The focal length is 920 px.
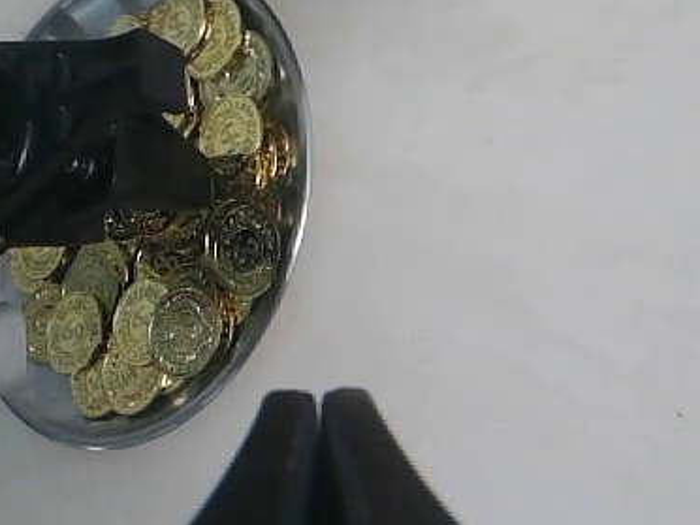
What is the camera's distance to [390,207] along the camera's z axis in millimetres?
324

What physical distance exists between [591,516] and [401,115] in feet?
0.470

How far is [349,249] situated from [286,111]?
5.5 centimetres

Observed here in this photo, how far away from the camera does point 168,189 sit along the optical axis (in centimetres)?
29.5

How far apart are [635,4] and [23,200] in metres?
0.190

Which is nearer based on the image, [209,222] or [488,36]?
[488,36]

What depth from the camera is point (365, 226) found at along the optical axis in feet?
1.077

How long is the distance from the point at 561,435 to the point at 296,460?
0.198m

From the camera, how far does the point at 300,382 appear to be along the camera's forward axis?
33.5 centimetres

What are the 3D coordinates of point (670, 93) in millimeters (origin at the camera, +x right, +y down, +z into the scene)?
(94, -50, 275)

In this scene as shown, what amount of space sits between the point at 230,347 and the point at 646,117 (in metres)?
0.160

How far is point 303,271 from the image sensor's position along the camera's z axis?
34.0 centimetres

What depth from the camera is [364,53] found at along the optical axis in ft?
1.113

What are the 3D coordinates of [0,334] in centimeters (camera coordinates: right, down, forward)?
(-9.0, 1.8, 23.7)

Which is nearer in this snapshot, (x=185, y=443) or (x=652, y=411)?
(x=652, y=411)

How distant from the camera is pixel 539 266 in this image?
0.954ft

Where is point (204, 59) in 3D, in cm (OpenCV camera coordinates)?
(-5.9, -8.2, 36.8)

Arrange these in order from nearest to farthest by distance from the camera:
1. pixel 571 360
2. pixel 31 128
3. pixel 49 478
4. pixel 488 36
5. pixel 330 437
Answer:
pixel 330 437
pixel 31 128
pixel 571 360
pixel 488 36
pixel 49 478

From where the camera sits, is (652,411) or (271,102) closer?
(652,411)

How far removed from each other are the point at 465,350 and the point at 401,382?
2.5 centimetres

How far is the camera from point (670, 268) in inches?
10.60

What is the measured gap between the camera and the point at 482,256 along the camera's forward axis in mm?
302

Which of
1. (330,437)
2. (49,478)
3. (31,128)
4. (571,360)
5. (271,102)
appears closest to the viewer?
(330,437)
